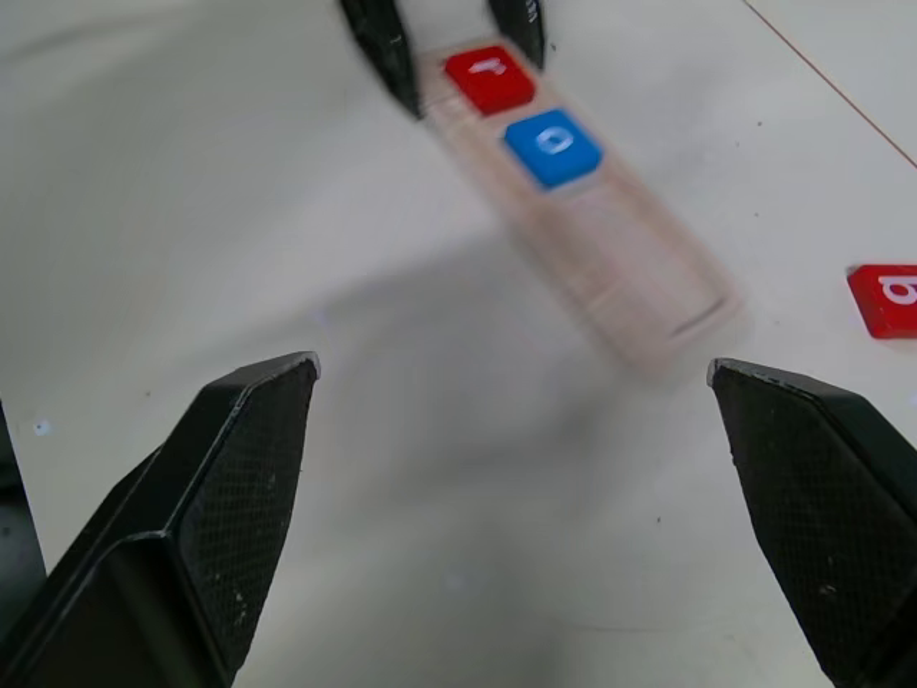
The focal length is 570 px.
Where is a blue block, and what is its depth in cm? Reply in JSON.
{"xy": [549, 142], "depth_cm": 25.6}
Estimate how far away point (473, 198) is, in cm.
24.5
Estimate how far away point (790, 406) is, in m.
0.08
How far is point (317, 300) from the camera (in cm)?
21.3
